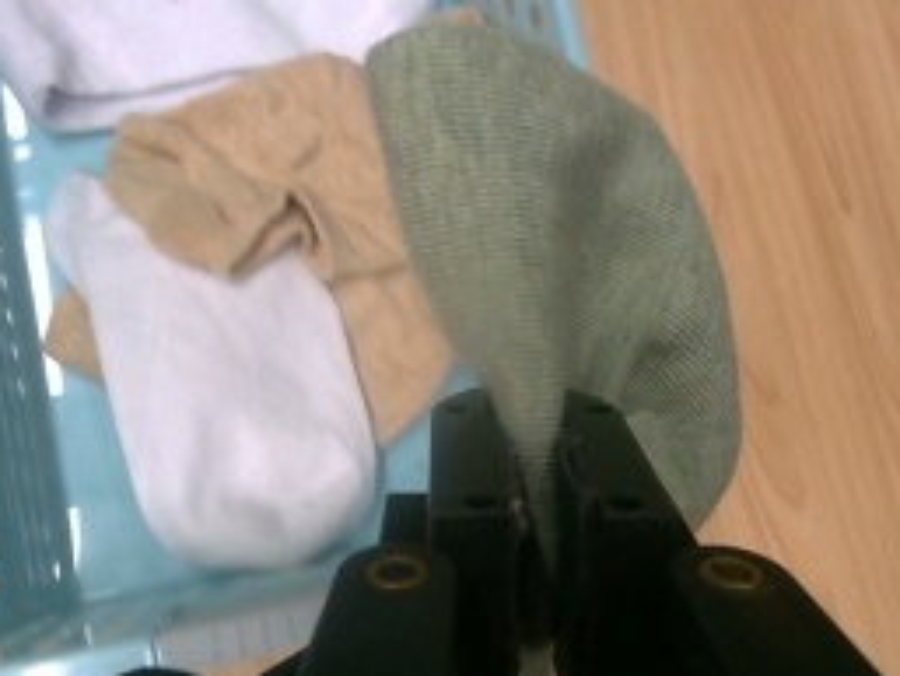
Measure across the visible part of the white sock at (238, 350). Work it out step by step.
Physical size ≈ 7.9 cm
Opposite edges: (109, 396), (337, 316)
Size in the image = √((337 - 109)² + (396 - 316)²) = 242 px
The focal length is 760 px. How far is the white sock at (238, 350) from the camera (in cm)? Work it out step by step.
Depth = focal length · physical size / size in the image = 760 · 7.9 / 242 = 24.8 cm
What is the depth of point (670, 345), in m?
0.12
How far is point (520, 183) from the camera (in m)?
0.09
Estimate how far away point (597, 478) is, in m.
0.08
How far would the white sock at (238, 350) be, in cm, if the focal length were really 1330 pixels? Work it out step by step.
Depth = focal length · physical size / size in the image = 1330 · 7.9 / 242 = 43.4 cm
